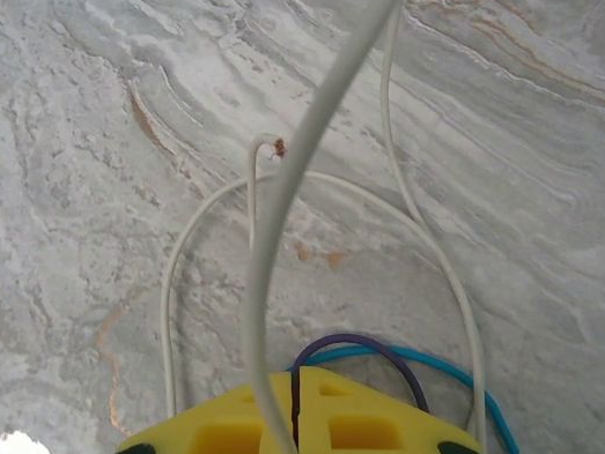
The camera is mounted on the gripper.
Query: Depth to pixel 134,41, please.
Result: 12.9 cm.
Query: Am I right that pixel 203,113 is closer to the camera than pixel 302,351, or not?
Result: No.
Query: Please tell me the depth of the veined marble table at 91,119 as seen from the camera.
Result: 12.2 cm.
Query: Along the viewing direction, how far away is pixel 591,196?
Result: 10.9 cm.
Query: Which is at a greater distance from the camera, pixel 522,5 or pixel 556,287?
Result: Pixel 522,5.
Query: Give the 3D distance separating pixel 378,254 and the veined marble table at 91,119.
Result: 8.5 cm.
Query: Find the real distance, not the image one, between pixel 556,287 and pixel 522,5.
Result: 8.0 cm.
